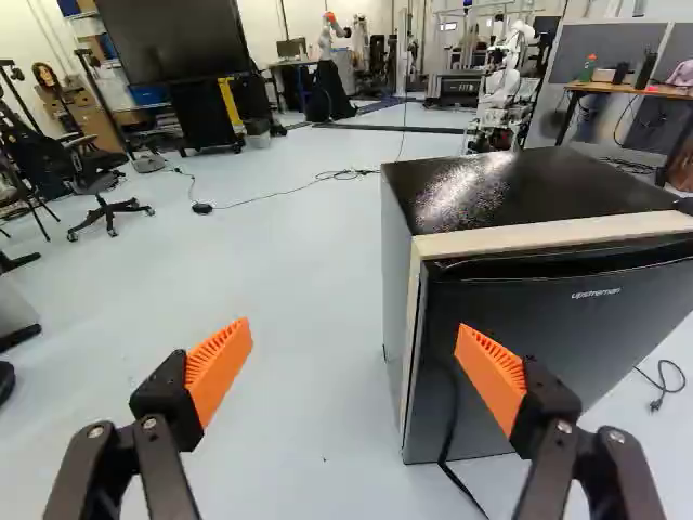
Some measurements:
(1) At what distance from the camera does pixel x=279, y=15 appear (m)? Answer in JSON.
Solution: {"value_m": 5.05}
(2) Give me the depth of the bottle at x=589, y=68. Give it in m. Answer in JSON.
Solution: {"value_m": 2.20}
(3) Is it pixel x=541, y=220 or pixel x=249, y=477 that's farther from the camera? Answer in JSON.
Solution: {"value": "pixel x=249, y=477"}
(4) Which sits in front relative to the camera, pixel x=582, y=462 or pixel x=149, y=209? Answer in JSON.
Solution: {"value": "pixel x=582, y=462"}
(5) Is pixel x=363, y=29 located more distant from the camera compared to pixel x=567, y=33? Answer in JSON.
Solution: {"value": true}
